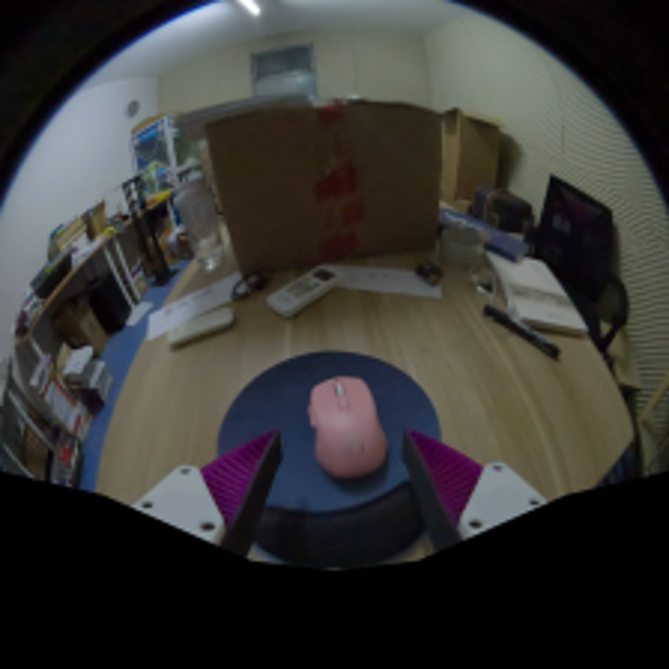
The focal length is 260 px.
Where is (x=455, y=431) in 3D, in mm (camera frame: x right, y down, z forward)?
(123, 100, 234)

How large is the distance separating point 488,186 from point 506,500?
219.8cm

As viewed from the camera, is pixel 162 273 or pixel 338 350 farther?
pixel 162 273

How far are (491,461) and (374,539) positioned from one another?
0.14 m

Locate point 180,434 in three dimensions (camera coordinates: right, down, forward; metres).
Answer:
(-0.182, 0.118, 0.251)

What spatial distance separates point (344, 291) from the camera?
0.43 metres

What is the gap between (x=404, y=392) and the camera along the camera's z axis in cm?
27.3

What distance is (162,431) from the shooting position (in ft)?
0.83

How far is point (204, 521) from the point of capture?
61mm

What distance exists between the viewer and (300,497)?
0.650ft

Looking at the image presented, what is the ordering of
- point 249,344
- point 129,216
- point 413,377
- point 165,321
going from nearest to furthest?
point 413,377
point 249,344
point 165,321
point 129,216

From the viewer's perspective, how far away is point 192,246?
1.665 feet

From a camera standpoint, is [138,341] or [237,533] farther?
[138,341]

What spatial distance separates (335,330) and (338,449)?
19.0cm

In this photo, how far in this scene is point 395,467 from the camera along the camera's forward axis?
0.21 metres

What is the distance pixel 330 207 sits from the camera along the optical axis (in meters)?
0.42

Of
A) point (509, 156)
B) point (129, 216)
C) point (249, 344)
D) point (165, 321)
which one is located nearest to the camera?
point (249, 344)

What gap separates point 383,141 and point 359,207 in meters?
0.13

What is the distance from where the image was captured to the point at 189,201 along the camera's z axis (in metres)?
0.43

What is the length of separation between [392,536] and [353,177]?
489 mm

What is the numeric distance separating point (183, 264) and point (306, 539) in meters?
2.85

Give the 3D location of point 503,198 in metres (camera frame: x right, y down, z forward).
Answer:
(1.130, -0.908, 1.298)

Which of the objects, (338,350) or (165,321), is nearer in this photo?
(338,350)
